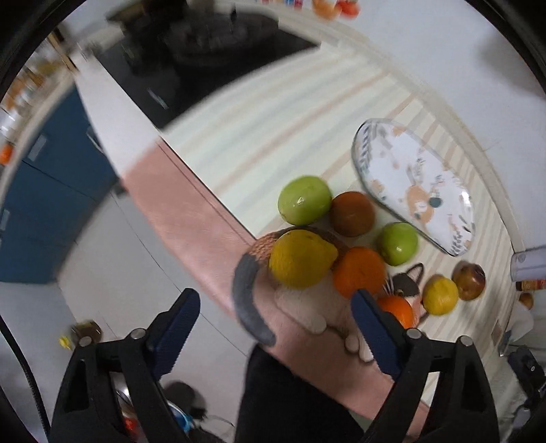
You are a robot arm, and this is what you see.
Prompt: the yellow lemon how wide
Use inches.
Response: 2.6

Prompt: Could you check which is nearer to the camera, the yellow lemon or the oval patterned plate?
Response: yellow lemon

Prompt: Which one's further back, the brown fruit or the black stove?
Response: black stove

Prompt: What's the depth of the cat-shaped mat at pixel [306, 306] in this frame in inches?
Response: 9.8

